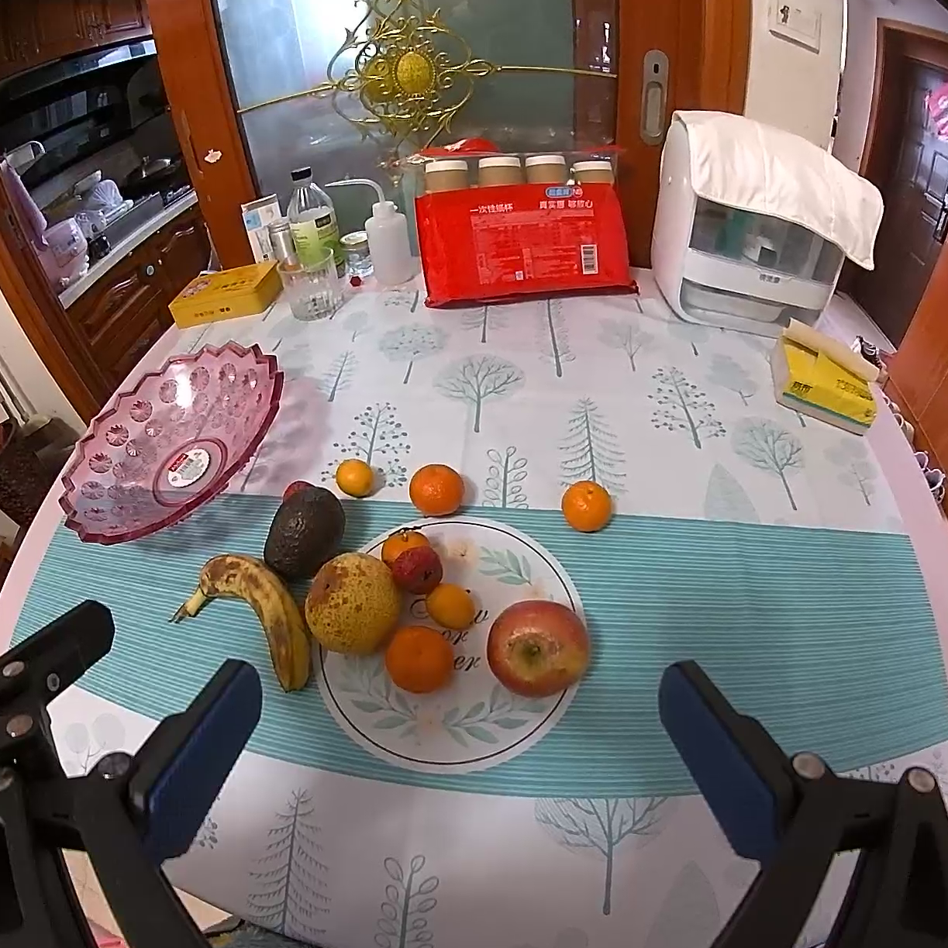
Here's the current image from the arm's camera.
With the photo rotated by one half turn, is the yellow tissue pack to the right or left of the red apple?
1. left
2. right
Answer: 1
Going by the picture, should the yellow tin seen at (225, 294) be shifted left or right to make it more off-centre?
1. left
2. right
Answer: 1
If the robot kept only the right half of the image, would the dark avocado still be visible?
1. yes
2. no
Answer: 2
If a loop walks image rows from top to bottom, which of the red apple or the yellow tissue pack does it hit last?
1. the yellow tissue pack
2. the red apple
Answer: 2
A vertical line sweeps across the photo from left to right. Which does it reach last, the red apple or the spotted banana?
1. the red apple
2. the spotted banana
Answer: 1
With the camera turning leftward, would whatever is at the centre of the current view leave the shot later or earlier than the yellow tissue pack?
1. later
2. earlier
Answer: 1
